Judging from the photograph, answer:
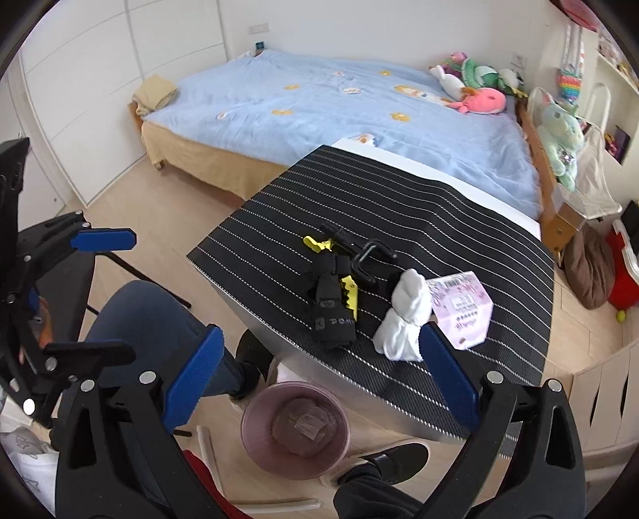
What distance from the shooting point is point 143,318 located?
0.215 meters

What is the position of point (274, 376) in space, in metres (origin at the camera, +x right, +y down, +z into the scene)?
(-0.125, 0.328, 0.623)

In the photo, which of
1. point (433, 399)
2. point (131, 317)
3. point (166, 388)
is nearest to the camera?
point (166, 388)

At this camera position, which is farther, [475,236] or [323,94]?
[323,94]

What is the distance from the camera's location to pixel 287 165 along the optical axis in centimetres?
57.9

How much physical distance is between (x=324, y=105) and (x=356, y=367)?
2.624 ft

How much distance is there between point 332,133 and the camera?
557mm

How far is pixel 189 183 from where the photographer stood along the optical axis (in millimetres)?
1167

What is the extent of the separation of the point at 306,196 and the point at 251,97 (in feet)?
2.721

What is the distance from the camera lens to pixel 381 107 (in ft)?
2.312

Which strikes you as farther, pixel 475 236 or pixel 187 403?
pixel 475 236

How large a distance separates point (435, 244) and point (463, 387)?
22.1 cm

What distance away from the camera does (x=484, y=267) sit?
24.1cm

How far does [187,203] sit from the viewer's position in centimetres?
107.3

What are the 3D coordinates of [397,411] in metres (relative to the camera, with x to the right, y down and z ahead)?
(0.066, 0.128, 0.172)

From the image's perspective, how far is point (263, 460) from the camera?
355mm

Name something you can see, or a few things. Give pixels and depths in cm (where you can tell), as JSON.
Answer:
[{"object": "pink tissue pack", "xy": [465, 308], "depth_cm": 17.8}, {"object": "black clip", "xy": [360, 254], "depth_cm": 24.1}, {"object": "yellow clip", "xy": [318, 244]}]

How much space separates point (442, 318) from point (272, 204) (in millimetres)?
245
